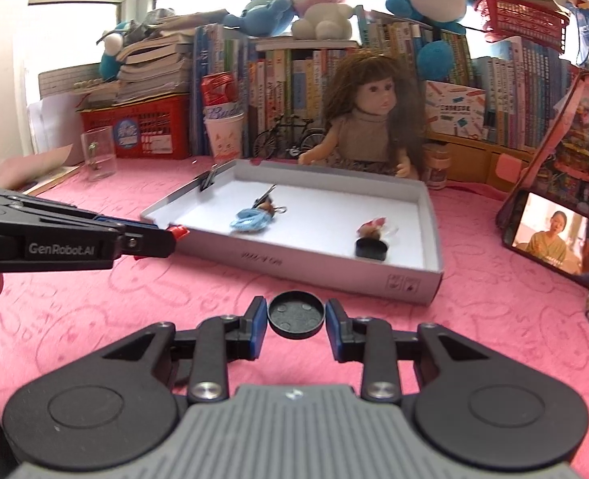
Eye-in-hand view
> What's the length of the vector from the spot at [516, 76] to the spot at [334, 204]? Report lengths in centimeters. Number only.
44.3
> What's the length of the vector from the spot at [144, 63] to the spot at [442, 423]? Report lengths in centimeters. Number only.
75.6
> What's the length of the vector from the spot at [216, 118] to the spot at [327, 13]? Report lengths in centimeters. Number only.
32.3
> What's the camera's distance to the spot at [334, 204]? Report lengths in centimeters. Number only.
40.3
> Say the depth of the spot at [516, 76]. Report lengths in centimeters. Number only.
38.3
> Please tell me the depth of the spot at [327, 13] as seen from the camera. Report lengths in centimeters. Number only.
49.0
> What's the distance to the spot at [216, 118] from the camera position? Report lengths in centimeters. Number only.
51.7
